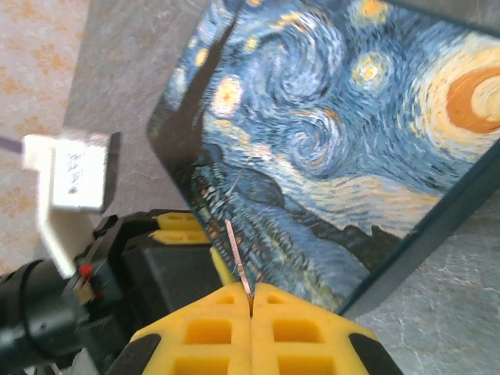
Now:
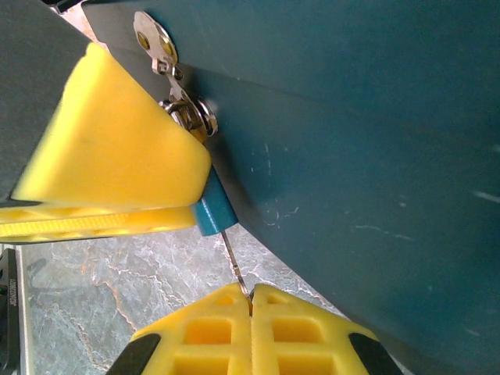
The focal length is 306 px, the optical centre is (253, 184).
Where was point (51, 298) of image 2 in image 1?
out of view
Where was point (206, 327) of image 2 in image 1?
moved
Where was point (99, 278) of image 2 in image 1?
hidden
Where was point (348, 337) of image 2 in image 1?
on the gripper
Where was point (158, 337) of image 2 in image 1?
on the gripper
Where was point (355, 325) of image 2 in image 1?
on the gripper
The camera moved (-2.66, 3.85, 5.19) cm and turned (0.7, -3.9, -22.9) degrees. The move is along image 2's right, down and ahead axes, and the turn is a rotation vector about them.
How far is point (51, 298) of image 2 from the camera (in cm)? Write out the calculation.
Same point in image 1: out of view, so can't triangulate
Estimated depth ≈ 30.6 cm
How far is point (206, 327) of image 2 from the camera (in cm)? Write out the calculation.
Same point in image 1: it moved, so can't triangulate
Estimated depth ≈ 7.3 cm
